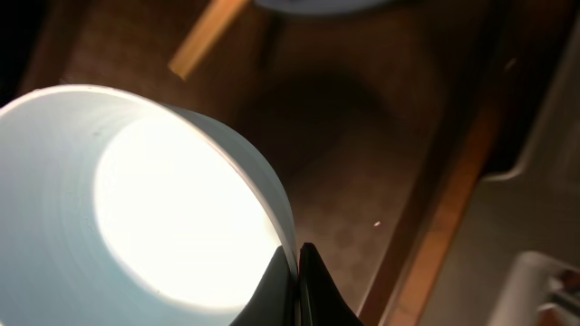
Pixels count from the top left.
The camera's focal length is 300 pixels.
Tell me which of the point at 360,285 and the point at 229,218 is more distant from the lens. Answer: The point at 360,285 is deeper.
What's the camera depth reading for the point at 526,261? [m] Round it. Answer: Maybe 0.14 meters.
So how far away from us is the point at 407,92 in this picture? [m] Round it. Answer: Approximately 0.20 meters.
